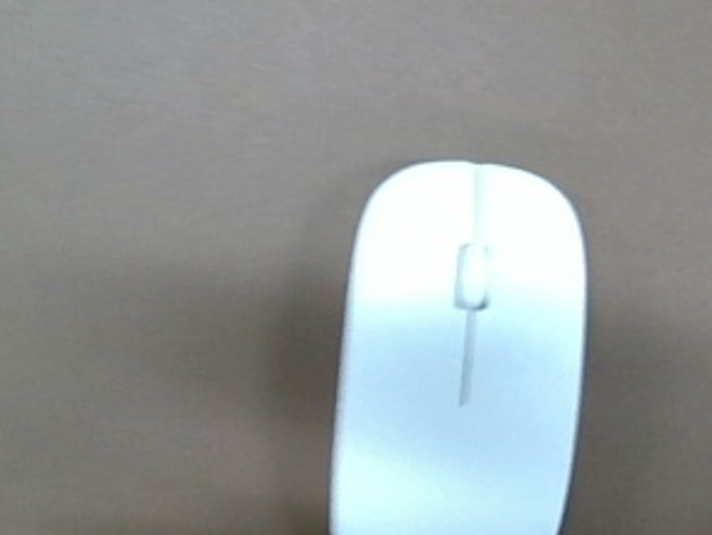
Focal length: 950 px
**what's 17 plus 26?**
43

**If you measured straight from the surface at (x=546, y=197) to the mouse at (x=462, y=376) with a ruler, what would you get? Give it in m. Roughly is fine.**
0.05 meters

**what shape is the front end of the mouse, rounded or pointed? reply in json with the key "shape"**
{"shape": "rounded"}

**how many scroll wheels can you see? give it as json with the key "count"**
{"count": 1}

**Guess how far the mouse at (x=462, y=376) is from the lens. Give it in m. Roughly is fine.**
0.24 meters

**Tell me the distance from the camera to the surface at (x=337, y=163). Give it in m. Roughly is fine.**
0.25 meters

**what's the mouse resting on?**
a plain brownish surface

